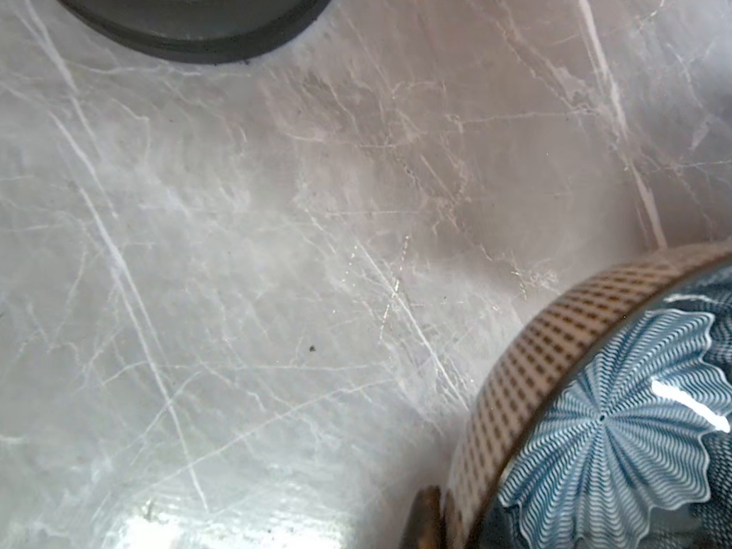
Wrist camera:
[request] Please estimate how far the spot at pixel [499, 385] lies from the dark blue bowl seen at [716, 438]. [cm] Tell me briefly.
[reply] Roughly 8.4 cm in a straight line.
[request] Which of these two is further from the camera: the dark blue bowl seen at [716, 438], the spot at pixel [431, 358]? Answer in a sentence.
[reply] The spot at pixel [431, 358] is the more distant one.
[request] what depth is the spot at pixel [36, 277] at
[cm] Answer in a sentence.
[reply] It's 18.8 cm away.
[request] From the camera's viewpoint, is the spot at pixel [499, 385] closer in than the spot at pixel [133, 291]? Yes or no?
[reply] Yes
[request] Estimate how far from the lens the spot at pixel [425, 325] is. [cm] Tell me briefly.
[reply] About 19.7 cm.
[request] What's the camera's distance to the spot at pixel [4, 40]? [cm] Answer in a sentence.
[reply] I'd estimate 18.0 cm.
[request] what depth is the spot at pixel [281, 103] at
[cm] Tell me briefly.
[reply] Roughly 18.6 cm.
